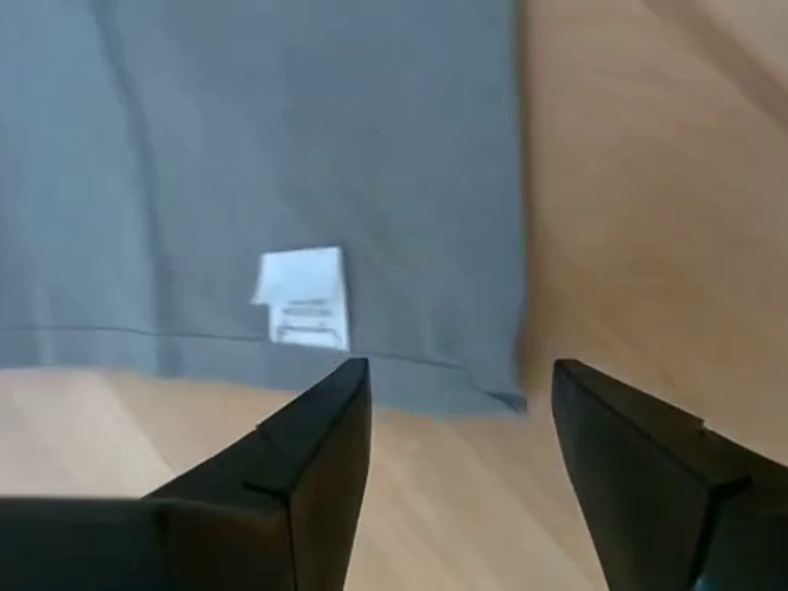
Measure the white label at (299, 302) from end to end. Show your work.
Real size ≈ 2.6 cm
Opposite edges: (296, 250), (302, 345)
Size in pixels = √((302 - 296)² + (345 - 250)²) = 95 px
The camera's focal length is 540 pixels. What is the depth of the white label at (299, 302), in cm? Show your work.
Depth = focal length · real size / size in pixels = 540 · 2.6 / 95 = 14.8 cm
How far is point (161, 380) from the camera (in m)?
0.170
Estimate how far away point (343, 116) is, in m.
0.130
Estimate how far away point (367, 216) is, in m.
0.133
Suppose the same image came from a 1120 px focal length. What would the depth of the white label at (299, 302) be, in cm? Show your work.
Depth = focal length · real size / size in pixels = 1120 · 2.6 / 95 = 30.7 cm
